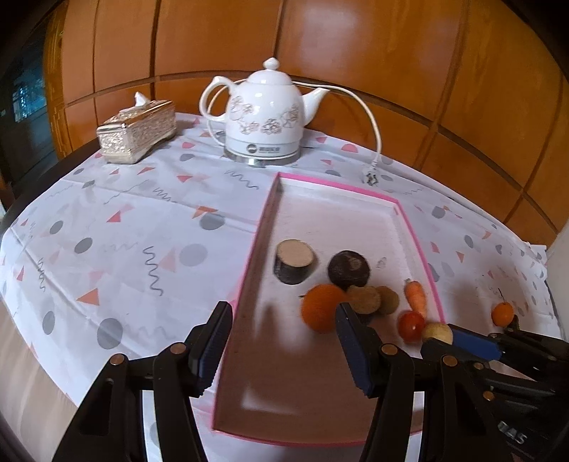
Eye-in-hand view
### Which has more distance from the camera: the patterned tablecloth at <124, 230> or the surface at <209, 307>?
patterned tablecloth at <124, 230>

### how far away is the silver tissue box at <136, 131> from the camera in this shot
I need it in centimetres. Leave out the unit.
31.6

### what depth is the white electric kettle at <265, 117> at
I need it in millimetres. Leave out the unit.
307

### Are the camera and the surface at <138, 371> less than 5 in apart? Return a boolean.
True

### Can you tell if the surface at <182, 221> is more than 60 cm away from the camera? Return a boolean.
False

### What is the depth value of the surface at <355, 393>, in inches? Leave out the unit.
5.4

